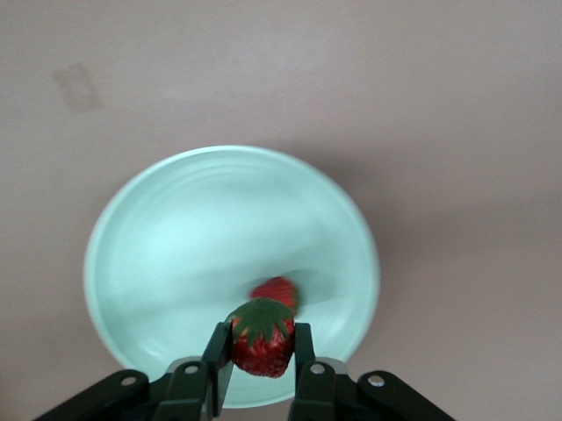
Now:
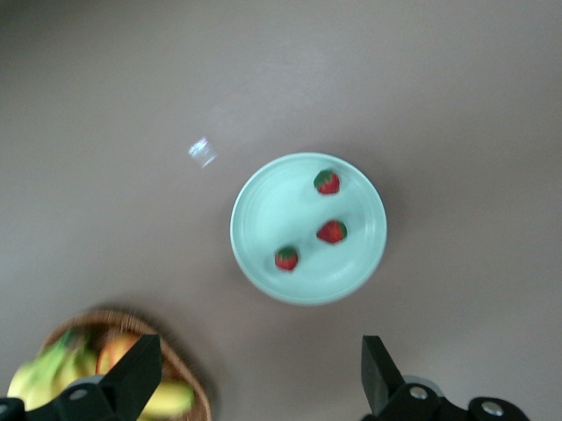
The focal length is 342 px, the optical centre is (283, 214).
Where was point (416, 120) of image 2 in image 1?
[463, 154]
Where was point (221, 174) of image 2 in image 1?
[105, 141]
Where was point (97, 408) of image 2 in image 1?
on the gripper
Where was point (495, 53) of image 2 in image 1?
out of view
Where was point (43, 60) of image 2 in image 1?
out of view
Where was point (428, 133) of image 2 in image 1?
[473, 181]
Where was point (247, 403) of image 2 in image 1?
out of view
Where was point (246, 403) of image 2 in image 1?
out of view
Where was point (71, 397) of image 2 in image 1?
on the gripper
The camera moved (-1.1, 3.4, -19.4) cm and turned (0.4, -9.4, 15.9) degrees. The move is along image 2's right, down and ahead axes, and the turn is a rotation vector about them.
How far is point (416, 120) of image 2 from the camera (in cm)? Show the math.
In image 1: (463, 154)
Lens distortion: small
Without the rotation = (463, 154) rotated by (-0.4, 9.4, -15.9) degrees = (514, 90)
Disparity in x = 514 - 416 = 98 px
Pixels from centre = 514 - 283 = 231 px
Depth = (focal length × move right - pixels from centre × move ahead) / disparity = (342 × (-1.1) - 231 × (-19.4)) / 98 = (-376.2 - (-4481.4)) / 98 = 4105.2 / 98 = 41.9 cm
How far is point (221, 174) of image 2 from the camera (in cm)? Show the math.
In image 1: (105, 141)
Lens distortion: small
Without the rotation = (105, 141) rotated by (-0.4, 9.4, -15.9) degrees = (159, 189)
Disparity in x = 159 - 221 = -62 px
Pixels from centre = 159 - 283 = -124 px
Depth = (focal length × move right - pixels from centre × move ahead) / disparity = (342 × (-1.1) - (-124) × (-19.4)) / (-62) = (-376.2 - 2405.6) / (-62) = -2781.8 / (-62) = 44.9 cm
